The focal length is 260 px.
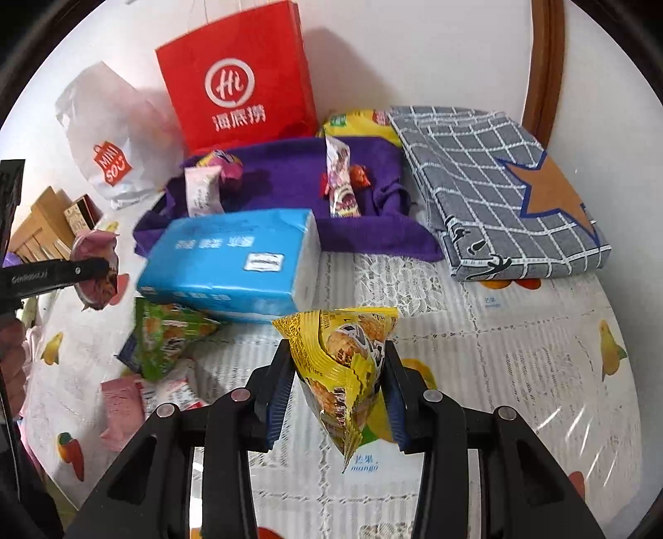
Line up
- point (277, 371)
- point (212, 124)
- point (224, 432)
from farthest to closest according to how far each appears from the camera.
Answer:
point (212, 124) → point (277, 371) → point (224, 432)

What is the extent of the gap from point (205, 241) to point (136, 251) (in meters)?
0.197

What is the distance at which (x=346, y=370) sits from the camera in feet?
0.278

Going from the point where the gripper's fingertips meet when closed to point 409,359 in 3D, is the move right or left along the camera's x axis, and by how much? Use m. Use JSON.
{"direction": "right", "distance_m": 0.053}

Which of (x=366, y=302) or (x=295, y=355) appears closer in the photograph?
(x=295, y=355)

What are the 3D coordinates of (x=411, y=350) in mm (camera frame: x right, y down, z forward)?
(56, 51, 184)

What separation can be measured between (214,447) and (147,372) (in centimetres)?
17.6

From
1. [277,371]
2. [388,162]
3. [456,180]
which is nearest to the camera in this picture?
[277,371]

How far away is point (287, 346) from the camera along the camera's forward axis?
104 millimetres

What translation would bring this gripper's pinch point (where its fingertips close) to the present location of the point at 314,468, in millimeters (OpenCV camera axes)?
(-15, 85, 5)

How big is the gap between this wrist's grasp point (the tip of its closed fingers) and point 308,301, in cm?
7.4

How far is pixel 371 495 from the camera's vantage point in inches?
4.74

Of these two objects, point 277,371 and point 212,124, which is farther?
point 212,124

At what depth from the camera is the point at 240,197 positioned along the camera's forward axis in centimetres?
32.0

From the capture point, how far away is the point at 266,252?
0.571 ft

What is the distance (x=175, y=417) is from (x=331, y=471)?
0.119m

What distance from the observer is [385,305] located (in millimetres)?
209

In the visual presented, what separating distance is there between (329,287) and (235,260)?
86mm

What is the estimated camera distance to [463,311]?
0.198 metres

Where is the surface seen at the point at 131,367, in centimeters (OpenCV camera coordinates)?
(-19.0, 8.0, 17.1)

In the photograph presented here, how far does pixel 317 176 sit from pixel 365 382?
0.306 m

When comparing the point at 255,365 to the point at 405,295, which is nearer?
the point at 255,365

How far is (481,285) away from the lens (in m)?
0.211

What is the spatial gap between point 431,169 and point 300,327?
0.228 metres

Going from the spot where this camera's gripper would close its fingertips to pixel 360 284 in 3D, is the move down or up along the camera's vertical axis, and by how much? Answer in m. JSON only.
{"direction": "up", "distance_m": 0.035}

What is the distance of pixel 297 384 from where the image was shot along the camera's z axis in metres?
0.175

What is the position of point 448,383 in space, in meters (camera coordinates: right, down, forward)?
(0.082, 0.074, 0.164)
